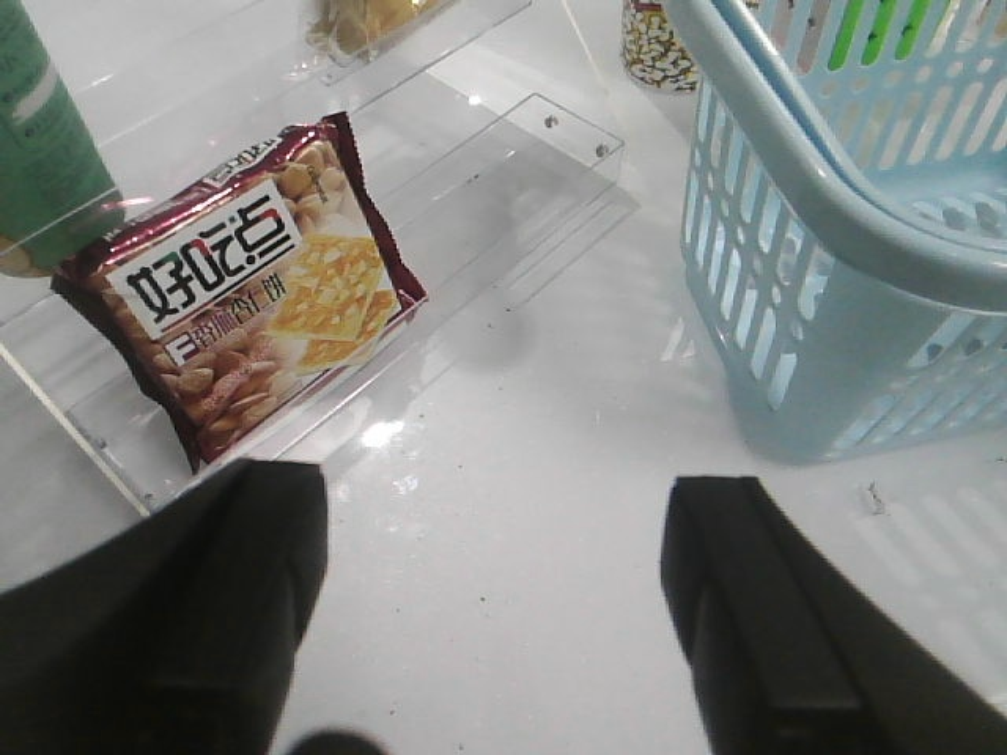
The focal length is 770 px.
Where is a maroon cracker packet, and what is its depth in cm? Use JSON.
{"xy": [263, 282], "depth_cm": 35.3}
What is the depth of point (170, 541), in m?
0.086
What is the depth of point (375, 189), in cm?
51.5
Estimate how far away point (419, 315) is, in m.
0.450
